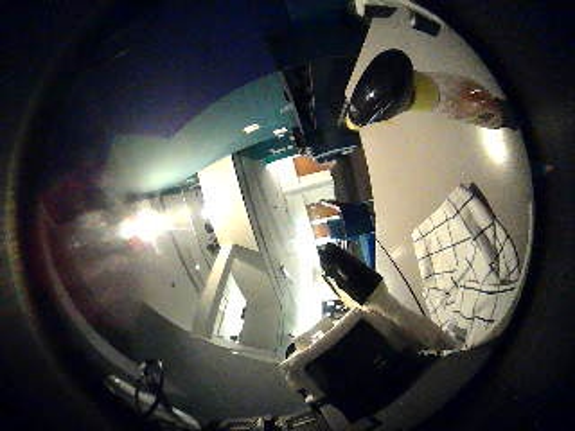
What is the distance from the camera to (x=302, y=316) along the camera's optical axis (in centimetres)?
470.1

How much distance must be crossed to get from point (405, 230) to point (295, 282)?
223.60 inches

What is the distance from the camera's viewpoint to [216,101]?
118.9cm

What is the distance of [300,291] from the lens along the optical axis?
5384 millimetres

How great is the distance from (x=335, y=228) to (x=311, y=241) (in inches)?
99.21

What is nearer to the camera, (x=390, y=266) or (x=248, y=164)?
(x=390, y=266)

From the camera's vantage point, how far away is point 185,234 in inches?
187.64

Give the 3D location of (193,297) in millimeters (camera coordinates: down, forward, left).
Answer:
(3417, 4262, 3708)

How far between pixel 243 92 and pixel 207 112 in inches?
20.93

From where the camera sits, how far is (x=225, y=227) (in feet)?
12.448

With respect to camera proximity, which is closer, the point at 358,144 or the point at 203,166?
the point at 358,144

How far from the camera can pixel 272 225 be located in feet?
15.020

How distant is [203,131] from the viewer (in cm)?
176.5

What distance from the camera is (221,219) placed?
3782mm

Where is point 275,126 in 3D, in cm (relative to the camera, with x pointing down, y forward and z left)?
(-171.6, 244.5, 18.7)

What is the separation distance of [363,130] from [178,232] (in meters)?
6.190

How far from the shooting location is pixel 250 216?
361.8 cm

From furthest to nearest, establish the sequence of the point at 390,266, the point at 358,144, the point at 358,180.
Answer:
the point at 358,180 > the point at 358,144 > the point at 390,266

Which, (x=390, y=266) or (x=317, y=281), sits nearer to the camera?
(x=390, y=266)

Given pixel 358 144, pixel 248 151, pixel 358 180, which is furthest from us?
pixel 248 151

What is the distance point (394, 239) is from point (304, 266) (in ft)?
18.848

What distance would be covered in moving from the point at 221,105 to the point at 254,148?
250.1cm

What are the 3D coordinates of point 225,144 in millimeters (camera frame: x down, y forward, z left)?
(-1443, 2569, 1263)
